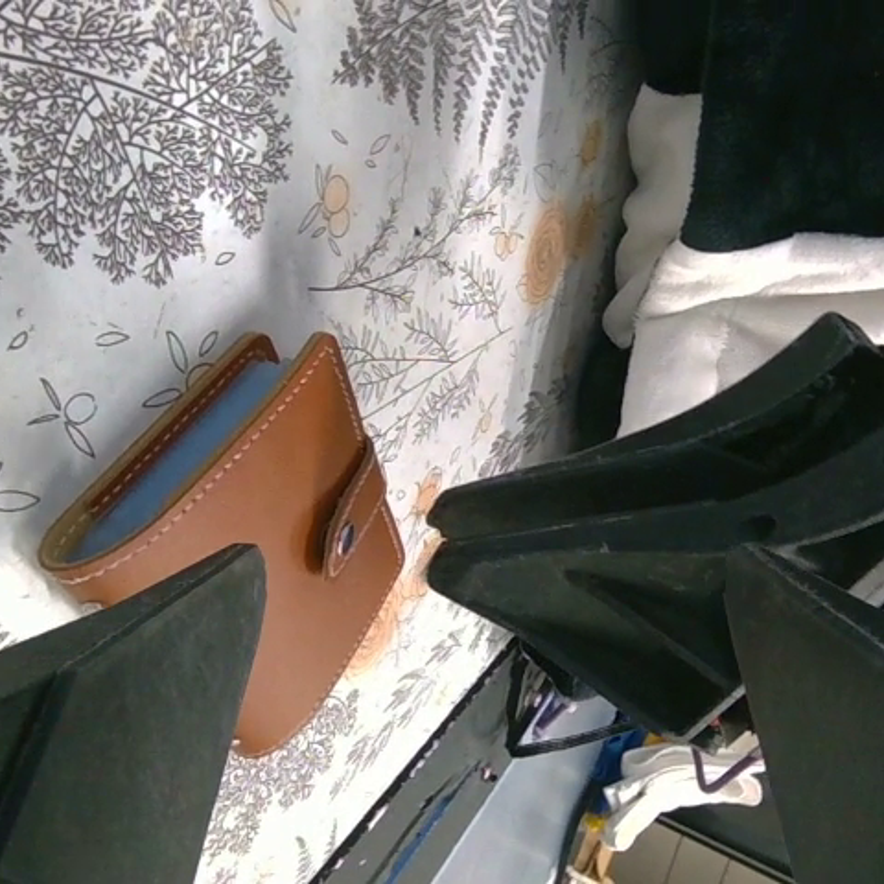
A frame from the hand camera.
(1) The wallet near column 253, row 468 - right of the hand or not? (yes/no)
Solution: No.
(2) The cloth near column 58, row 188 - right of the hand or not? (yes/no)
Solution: No.
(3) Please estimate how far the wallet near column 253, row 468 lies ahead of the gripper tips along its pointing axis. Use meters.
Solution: 0.028 meters.
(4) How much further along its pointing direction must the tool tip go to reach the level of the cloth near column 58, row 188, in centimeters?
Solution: 4.1 centimeters.
